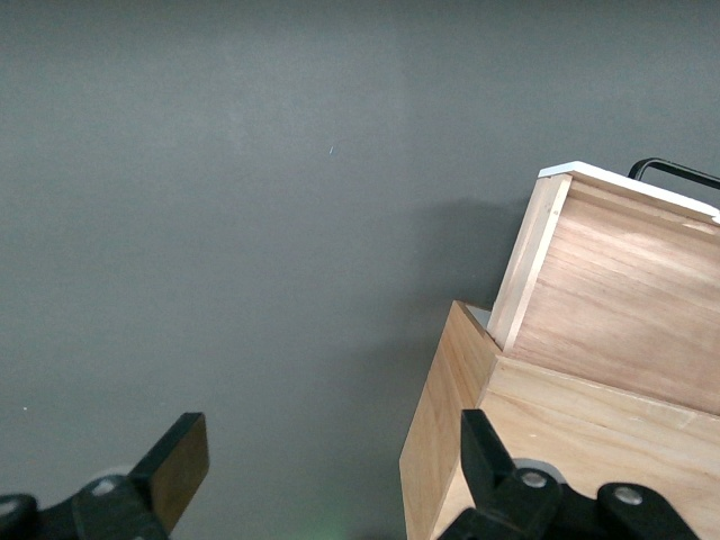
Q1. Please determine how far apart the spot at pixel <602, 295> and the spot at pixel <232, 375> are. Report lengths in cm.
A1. about 48.9 centimeters

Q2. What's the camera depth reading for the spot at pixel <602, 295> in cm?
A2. about 47.6 centimeters

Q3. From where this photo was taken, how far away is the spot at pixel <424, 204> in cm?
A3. about 56.9 centimeters

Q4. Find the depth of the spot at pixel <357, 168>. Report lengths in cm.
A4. about 56.1 centimeters

